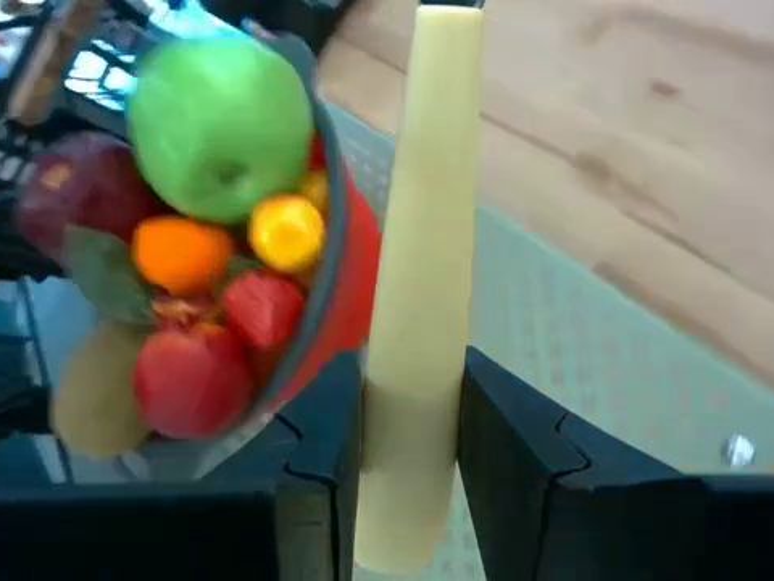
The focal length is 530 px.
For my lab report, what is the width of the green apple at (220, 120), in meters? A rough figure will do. 0.08 m
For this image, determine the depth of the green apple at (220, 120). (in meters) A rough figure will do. 0.20 m
